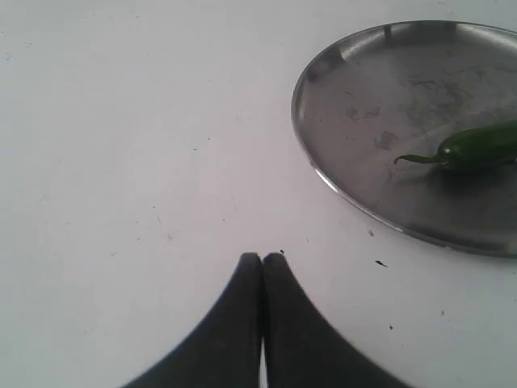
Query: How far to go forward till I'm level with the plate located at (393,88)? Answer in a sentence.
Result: Along the tool axis, the plate located at (393,88) sits beyond the tool tip by 24.9 centimeters.
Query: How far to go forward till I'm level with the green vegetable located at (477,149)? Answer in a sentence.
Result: Along the tool axis, the green vegetable located at (477,149) sits beyond the tool tip by 15.2 centimeters.
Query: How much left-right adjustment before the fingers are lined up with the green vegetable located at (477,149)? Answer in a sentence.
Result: Centering the tool tip on the green vegetable located at (477,149) calls for a sideways translation of 14.2 centimeters right.
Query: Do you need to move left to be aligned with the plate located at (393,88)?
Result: no
